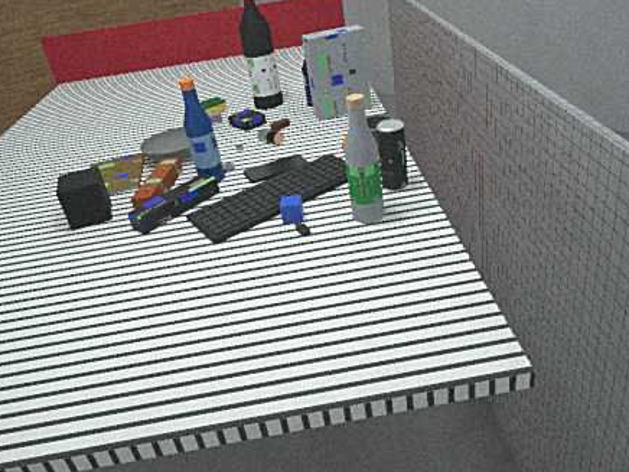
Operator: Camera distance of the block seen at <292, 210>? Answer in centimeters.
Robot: ~102.0 centimeters
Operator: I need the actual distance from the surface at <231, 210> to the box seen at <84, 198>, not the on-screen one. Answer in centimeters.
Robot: ~30.2 centimeters
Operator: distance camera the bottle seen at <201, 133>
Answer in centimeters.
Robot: ~116.3 centimeters
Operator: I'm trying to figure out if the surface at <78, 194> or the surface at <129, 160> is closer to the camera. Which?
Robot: The surface at <78, 194>
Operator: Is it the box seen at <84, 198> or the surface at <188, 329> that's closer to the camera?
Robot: The surface at <188, 329>
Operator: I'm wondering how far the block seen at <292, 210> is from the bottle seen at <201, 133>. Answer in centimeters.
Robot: ~29.9 centimeters
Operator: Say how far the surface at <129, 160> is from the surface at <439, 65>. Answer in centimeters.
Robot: ~90.3 centimeters
